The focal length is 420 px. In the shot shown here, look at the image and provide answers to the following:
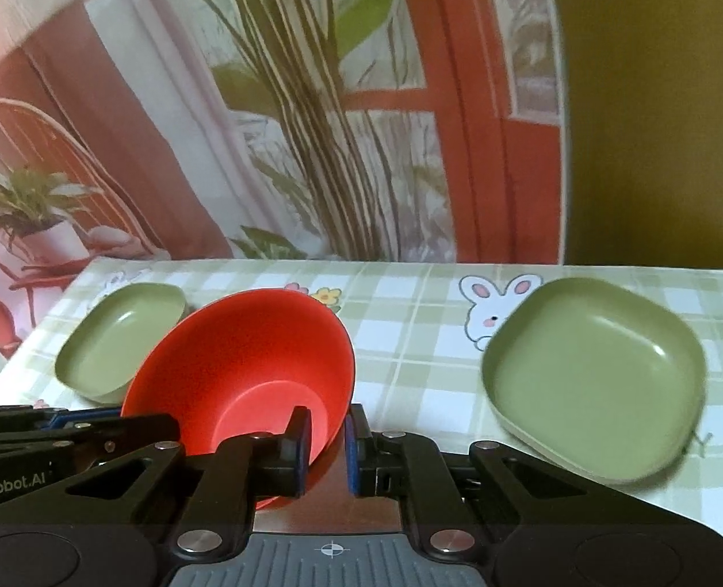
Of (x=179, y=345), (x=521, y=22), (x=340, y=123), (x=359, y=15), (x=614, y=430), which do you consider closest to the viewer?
(x=179, y=345)

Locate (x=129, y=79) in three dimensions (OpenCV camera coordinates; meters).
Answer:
(-0.228, -0.220, 0.349)

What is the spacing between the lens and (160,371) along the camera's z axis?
181 millimetres

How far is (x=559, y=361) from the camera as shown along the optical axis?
11.01 inches

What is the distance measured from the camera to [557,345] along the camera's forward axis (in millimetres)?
288

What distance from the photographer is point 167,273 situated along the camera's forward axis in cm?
49.4

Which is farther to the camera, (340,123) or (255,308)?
(340,123)

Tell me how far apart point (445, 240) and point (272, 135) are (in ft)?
0.647

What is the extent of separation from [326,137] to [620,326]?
11.65 inches

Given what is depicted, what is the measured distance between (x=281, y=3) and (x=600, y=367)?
1.185 feet

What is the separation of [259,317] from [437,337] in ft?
0.574

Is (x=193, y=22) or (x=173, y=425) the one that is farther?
(x=193, y=22)

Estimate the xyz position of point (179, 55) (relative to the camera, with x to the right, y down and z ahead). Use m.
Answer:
(-0.163, -0.224, 0.329)

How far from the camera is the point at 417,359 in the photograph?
31.8cm

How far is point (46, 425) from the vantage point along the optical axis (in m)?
0.156

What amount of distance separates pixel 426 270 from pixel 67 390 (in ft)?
1.283

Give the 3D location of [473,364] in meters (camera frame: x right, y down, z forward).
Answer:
(0.082, 0.050, 0.302)

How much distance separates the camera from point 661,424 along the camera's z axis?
0.708ft

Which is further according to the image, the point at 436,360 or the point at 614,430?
the point at 436,360

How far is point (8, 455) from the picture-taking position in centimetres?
9.0

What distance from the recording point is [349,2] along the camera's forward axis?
276 mm

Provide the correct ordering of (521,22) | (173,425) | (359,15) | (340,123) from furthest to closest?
1. (340,123)
2. (359,15)
3. (521,22)
4. (173,425)

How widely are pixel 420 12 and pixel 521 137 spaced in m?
0.129
